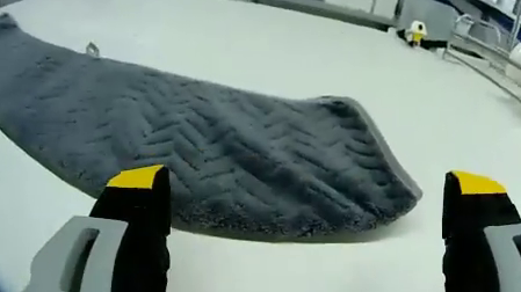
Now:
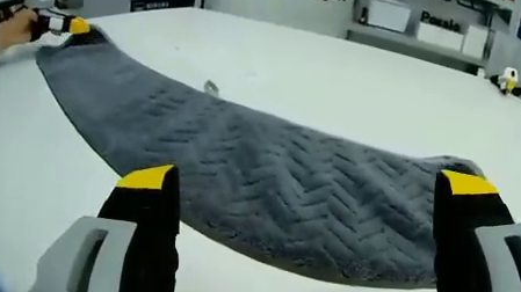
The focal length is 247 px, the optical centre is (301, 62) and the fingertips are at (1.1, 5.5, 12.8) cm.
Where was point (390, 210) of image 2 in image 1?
[242, 148]
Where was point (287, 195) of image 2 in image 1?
[133, 134]
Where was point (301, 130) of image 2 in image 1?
[165, 76]
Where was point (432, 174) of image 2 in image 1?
[304, 115]
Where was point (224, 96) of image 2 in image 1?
[102, 55]
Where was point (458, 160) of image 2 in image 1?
[338, 98]
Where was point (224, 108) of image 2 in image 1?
[97, 64]
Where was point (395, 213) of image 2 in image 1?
[247, 152]
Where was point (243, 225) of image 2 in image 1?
[87, 162]
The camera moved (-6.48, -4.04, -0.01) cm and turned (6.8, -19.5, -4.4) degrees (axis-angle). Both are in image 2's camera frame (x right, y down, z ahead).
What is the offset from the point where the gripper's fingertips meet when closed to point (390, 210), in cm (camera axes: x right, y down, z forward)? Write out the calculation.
Same point in image 1: (242, 148)
Lens distortion: too large to triangulate
Depth ≈ 16.8 cm
Right of the camera ≈ 7.3 cm
Down from the camera ≈ 12.3 cm
Offset = (right, down, depth) - fingertips = (7.3, 12.3, 16.8) - (1.1, 5.5, 12.8) = (6.2, 6.8, 4.0) cm
Between the fingers? no
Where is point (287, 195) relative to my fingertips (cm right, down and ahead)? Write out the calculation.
Same point in image 1: (133, 134)
Lens distortion: too large to triangulate
Depth ≈ 17.9 cm
Right of the camera ≈ -1.2 cm
Down from the camera ≈ 10.8 cm
Offset = (right, down, depth) - fingertips = (-1.2, 10.8, 17.9) - (1.1, 5.5, 12.8) = (-2.3, 5.3, 5.1) cm
Between the fingers? no
